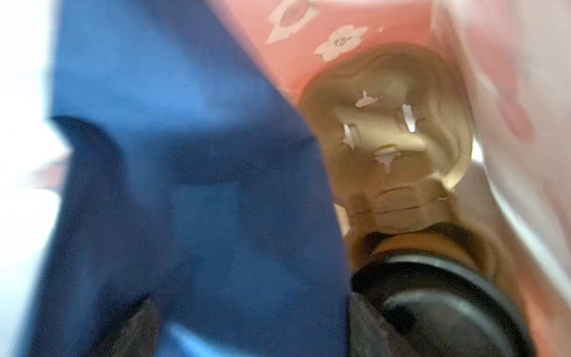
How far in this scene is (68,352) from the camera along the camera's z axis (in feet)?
0.230

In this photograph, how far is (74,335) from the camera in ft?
0.237

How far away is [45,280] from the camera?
0.072 meters

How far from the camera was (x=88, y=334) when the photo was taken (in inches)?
2.94

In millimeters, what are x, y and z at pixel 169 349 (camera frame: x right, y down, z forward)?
(-39, 52, 88)

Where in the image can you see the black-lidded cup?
[461,328]

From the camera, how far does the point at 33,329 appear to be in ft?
0.221

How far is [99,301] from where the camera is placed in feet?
0.259

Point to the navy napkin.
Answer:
[186, 136]

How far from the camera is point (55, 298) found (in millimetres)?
72

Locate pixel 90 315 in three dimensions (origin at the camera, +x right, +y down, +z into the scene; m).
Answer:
(-0.058, 0.038, 0.076)

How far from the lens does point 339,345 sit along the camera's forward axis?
3.68 inches

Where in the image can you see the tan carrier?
[388,122]
